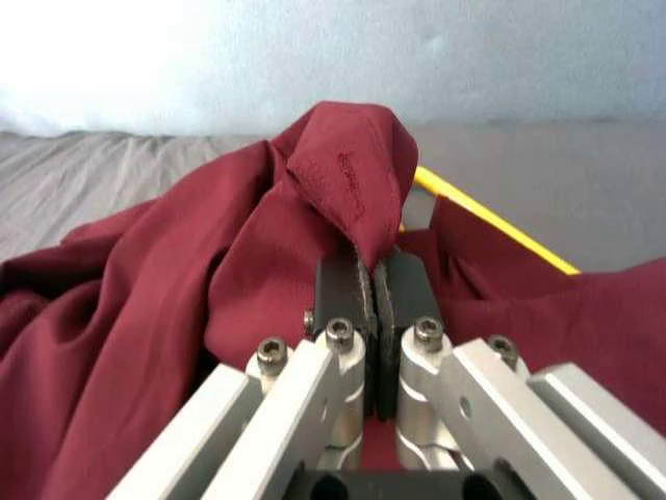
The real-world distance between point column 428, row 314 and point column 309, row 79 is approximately forty-one centimetres.
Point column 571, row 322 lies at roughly seventeen centimetres from the camera.
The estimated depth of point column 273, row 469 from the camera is six centimetres.
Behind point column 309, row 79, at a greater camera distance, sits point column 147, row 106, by seventeen centimetres.
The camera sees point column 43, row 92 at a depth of seventy-two centimetres.
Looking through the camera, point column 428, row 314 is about ten centimetres away.
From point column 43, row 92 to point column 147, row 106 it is thirty centimetres.
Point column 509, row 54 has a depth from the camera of thirty-four centimetres.
